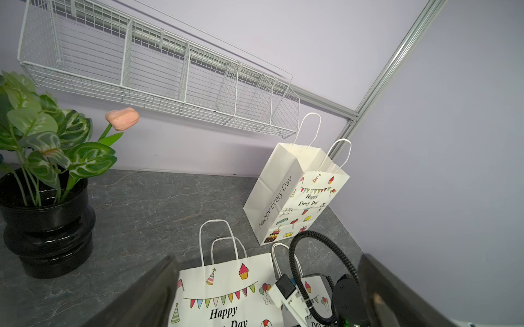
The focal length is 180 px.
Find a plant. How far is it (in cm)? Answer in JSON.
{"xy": [82, 158], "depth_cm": 25.8}
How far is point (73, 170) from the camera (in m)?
0.257
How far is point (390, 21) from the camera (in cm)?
66.7
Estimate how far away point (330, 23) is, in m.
0.586
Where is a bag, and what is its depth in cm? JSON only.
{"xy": [301, 181], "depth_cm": 47.1}
